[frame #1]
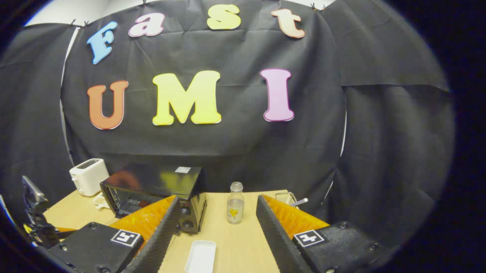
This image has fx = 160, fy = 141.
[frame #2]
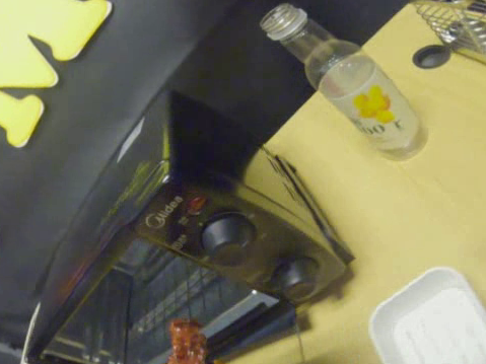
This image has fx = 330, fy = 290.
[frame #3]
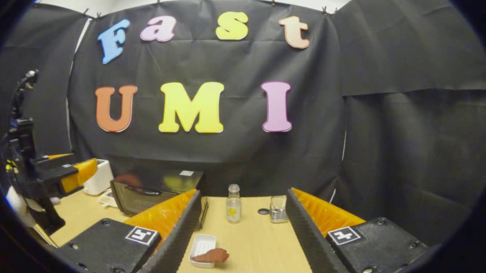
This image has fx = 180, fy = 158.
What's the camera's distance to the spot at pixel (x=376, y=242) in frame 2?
Roughly 27.9 cm.

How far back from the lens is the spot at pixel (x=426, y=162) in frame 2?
Close to 28.8 cm.

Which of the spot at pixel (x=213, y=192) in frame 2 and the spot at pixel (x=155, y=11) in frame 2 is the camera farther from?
The spot at pixel (x=155, y=11) in frame 2, by depth.

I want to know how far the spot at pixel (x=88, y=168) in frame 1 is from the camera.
About 46.9 cm.

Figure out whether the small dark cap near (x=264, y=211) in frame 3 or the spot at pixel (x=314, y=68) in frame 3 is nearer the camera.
The nearer one is the small dark cap near (x=264, y=211) in frame 3.

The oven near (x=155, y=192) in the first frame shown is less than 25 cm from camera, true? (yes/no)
No.

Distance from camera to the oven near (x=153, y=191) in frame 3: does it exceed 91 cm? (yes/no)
No.

